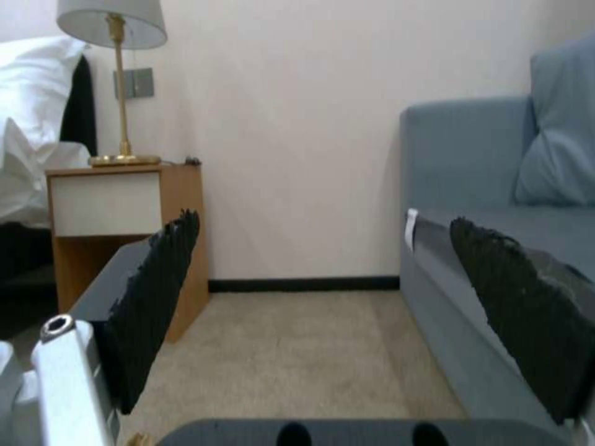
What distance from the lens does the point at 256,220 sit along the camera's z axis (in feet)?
4.402

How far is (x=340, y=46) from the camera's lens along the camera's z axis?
1.250m

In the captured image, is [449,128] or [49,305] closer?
[449,128]

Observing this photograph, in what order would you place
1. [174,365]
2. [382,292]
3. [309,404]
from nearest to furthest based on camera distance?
[309,404], [174,365], [382,292]

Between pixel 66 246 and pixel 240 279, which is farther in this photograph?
pixel 240 279

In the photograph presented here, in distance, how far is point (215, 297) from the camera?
4.419ft

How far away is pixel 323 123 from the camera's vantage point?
1.284 meters

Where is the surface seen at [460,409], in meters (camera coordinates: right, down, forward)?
(0.375, 0.319, 0.691)

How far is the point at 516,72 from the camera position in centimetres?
119.8

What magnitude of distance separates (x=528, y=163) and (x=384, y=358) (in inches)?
27.51

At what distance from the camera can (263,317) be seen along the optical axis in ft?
3.758

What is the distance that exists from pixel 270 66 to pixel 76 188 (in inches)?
31.24

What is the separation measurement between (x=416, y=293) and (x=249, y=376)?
568 mm

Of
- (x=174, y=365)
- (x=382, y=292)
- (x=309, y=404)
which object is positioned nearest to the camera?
(x=309, y=404)

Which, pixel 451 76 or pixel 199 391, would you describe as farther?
pixel 451 76

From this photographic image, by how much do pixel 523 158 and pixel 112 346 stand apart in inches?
50.54

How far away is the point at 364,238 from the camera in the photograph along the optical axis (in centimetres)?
131.5

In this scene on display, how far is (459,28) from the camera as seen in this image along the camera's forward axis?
120.2 cm

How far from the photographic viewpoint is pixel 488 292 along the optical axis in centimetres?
10.1

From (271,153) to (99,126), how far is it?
787 mm

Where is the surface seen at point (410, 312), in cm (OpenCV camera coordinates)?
(41.3, 24.0, 109.9)

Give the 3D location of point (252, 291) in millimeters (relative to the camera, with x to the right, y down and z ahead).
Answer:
(-205, 227, 1370)

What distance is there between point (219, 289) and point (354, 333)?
659 millimetres
